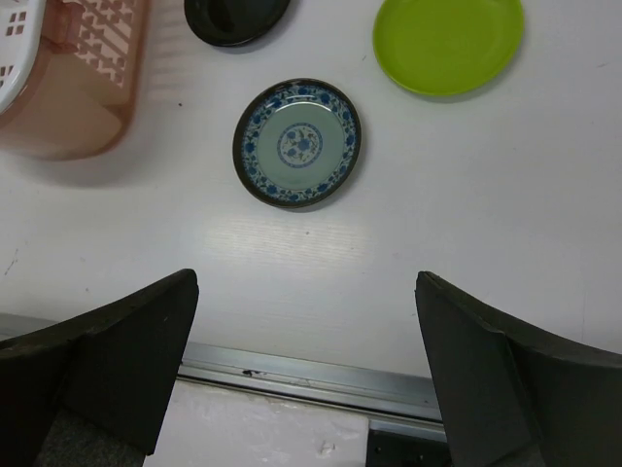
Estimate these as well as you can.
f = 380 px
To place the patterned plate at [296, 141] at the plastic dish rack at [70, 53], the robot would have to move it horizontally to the left in the image.
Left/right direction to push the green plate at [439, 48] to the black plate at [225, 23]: left.
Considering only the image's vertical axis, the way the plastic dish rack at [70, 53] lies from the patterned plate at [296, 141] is up.
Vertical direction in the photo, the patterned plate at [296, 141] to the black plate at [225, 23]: up.
